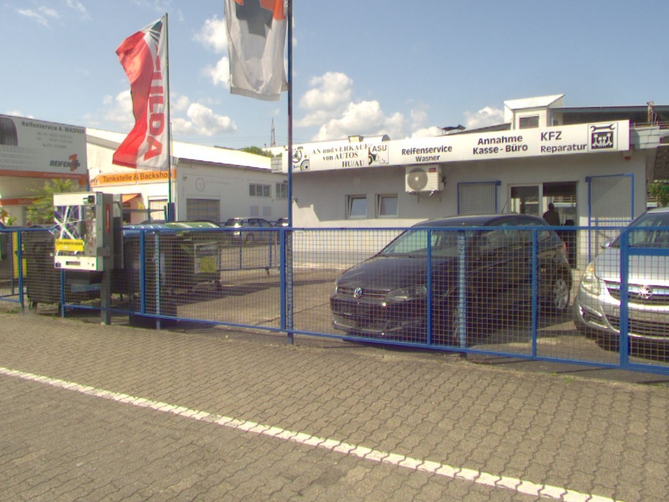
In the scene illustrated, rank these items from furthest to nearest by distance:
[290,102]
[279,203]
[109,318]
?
[279,203] → [109,318] → [290,102]

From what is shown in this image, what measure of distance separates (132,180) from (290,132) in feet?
90.1

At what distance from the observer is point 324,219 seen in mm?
16835

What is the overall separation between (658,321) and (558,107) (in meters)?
76.3

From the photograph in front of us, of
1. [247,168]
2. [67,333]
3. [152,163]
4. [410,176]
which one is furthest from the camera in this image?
[247,168]

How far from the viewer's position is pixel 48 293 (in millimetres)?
8581

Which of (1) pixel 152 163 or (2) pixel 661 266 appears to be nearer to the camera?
(2) pixel 661 266

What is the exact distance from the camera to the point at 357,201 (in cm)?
1978

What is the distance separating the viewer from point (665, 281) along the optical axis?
212 inches

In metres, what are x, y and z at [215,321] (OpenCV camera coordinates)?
(-1.79, 1.01, 8.40)

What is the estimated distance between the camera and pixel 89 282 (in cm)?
763

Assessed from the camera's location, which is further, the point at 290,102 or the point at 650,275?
the point at 290,102

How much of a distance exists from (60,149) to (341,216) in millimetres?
8278

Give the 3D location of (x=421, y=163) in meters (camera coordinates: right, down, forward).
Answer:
(2.22, -2.17, 14.55)

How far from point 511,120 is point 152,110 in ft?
231

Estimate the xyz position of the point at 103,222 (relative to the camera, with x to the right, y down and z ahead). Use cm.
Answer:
(-311, -37, 743)

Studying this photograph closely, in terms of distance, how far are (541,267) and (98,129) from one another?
137ft

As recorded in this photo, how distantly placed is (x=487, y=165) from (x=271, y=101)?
9.66 meters

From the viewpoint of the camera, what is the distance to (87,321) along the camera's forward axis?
27.6 feet

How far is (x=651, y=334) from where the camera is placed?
549cm

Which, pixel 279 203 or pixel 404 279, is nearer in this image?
pixel 404 279

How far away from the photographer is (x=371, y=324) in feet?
20.9

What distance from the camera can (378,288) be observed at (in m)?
5.85
